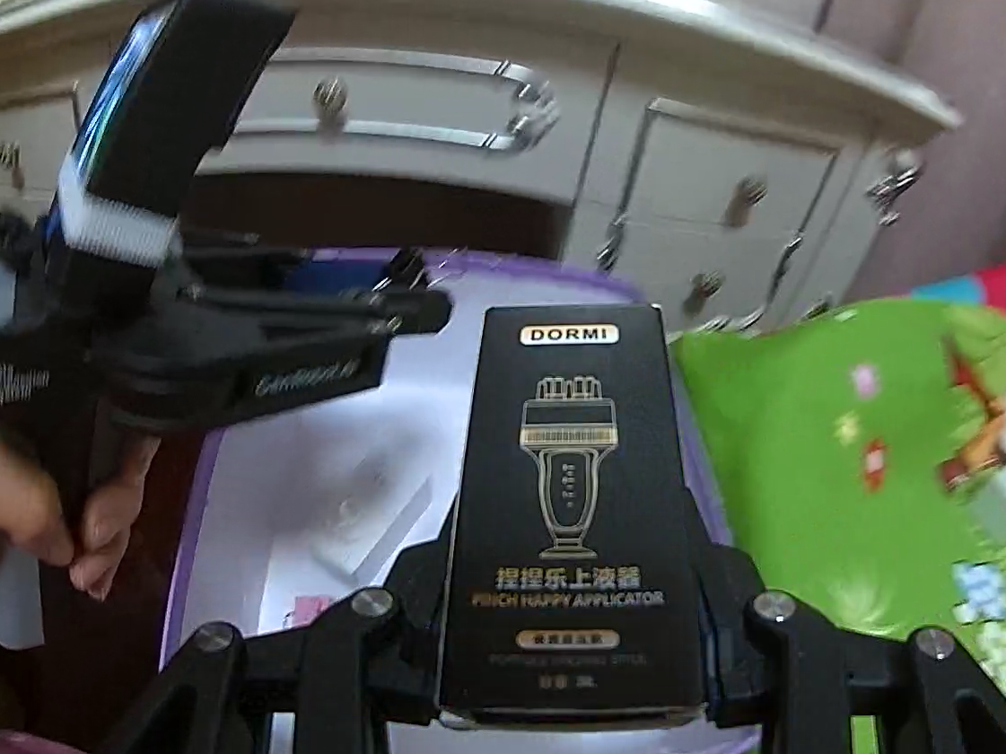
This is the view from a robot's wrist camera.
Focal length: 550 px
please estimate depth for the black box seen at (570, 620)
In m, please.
0.078 meters
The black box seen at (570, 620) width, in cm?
3.9 centimeters
